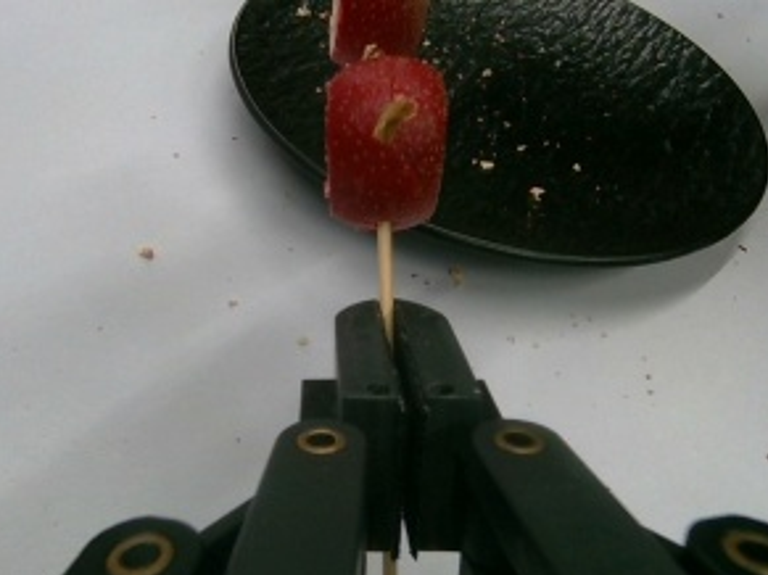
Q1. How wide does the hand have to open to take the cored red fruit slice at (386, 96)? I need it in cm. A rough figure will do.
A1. Something like 2 centimeters.

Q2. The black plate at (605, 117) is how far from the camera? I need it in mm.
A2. The black plate at (605, 117) sits about 235 millimeters away.

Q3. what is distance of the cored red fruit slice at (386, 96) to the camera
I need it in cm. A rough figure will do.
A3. It's about 9 centimeters away.

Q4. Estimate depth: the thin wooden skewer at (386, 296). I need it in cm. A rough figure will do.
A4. Depth: 10 centimeters.

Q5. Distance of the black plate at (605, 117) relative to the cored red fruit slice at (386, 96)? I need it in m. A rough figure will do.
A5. About 0.18 meters.

